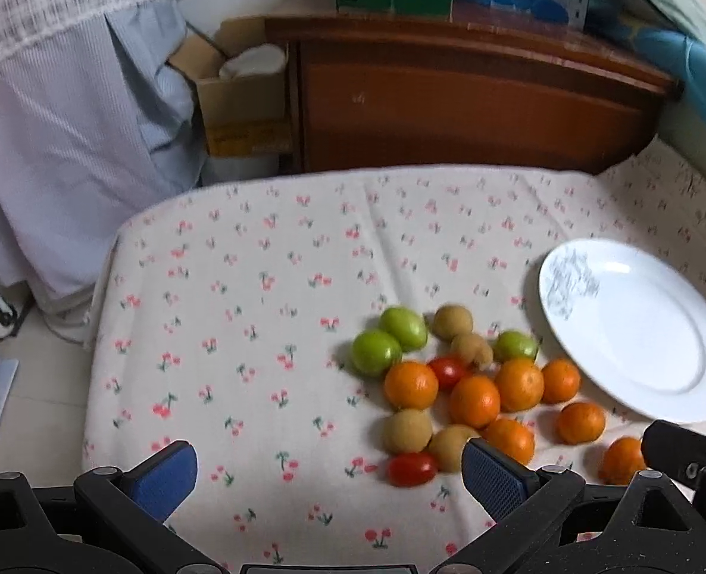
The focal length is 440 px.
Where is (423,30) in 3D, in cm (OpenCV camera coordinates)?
(7.2, -25.9, 38.9)

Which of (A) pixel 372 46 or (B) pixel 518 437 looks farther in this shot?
(A) pixel 372 46

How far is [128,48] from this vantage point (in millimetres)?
454

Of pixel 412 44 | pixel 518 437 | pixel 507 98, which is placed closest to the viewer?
pixel 518 437

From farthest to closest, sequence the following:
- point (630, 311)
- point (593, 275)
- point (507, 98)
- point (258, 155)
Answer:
1. point (258, 155)
2. point (507, 98)
3. point (593, 275)
4. point (630, 311)

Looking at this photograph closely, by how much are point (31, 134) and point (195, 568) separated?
1.990 feet

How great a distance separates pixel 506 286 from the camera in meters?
0.352

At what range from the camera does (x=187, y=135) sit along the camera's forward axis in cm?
61.6

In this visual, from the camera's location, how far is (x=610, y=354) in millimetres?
300

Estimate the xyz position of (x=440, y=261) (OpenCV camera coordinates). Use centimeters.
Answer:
(7.4, -2.2, 36.8)

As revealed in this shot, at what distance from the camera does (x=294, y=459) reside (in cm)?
23.9

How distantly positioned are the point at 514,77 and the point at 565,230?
7.02 inches

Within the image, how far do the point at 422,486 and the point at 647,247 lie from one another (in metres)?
0.380

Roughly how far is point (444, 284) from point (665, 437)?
232 millimetres

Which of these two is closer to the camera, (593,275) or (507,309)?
(507,309)

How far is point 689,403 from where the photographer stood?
25.9cm

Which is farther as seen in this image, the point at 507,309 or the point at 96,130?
the point at 96,130

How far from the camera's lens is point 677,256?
15.72 inches

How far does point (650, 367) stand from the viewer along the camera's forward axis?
0.957ft

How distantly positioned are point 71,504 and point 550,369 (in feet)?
0.898

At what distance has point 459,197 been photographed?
1.432ft

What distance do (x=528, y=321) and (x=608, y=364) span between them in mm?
72

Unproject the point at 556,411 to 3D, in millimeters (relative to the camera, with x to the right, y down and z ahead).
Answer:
(137, 79, 266)
